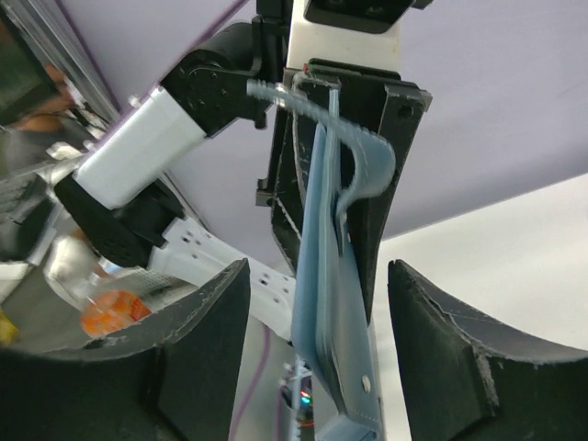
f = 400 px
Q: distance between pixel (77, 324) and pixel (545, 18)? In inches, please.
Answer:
122.2 inches.
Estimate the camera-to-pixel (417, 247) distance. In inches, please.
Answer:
27.7 inches.
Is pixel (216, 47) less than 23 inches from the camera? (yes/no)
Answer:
Yes.
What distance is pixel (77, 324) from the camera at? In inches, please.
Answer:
111.4 inches.
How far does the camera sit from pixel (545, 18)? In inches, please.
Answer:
21.9 inches.
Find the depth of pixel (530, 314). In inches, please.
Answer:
19.9 inches.
